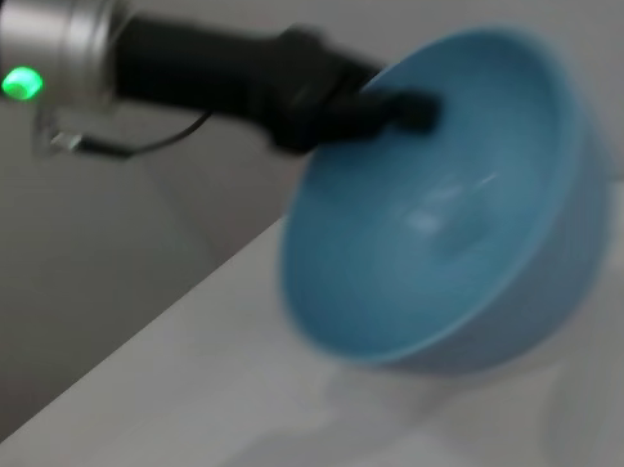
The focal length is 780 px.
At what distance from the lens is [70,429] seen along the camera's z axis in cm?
67.6

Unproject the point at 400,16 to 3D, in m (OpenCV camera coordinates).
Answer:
(0.067, -0.163, 0.583)

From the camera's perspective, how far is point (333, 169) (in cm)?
40.7

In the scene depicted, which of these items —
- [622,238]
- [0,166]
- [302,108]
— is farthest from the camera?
[0,166]

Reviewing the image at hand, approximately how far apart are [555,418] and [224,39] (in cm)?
25.3

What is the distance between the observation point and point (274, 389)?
553 millimetres

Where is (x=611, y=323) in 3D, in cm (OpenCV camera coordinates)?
(16.7, 5.0, 43.4)

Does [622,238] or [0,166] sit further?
[0,166]

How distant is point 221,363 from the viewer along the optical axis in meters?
0.625

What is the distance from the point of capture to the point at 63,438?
668 millimetres

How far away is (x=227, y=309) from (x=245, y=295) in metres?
0.020

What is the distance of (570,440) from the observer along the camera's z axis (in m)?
0.385

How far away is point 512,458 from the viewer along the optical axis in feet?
1.295

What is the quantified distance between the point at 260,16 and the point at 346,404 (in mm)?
397

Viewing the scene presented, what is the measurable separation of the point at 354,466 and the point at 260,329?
8.20 inches

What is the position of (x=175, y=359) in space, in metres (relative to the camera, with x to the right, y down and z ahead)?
(-0.117, 0.109, 0.675)

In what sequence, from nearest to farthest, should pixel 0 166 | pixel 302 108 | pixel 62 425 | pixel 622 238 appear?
pixel 302 108 < pixel 622 238 < pixel 62 425 < pixel 0 166

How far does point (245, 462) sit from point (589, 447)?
222mm

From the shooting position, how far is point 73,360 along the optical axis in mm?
1413

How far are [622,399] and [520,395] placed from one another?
0.180 feet

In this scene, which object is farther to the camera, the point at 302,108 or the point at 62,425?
the point at 62,425

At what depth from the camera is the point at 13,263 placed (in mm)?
1330
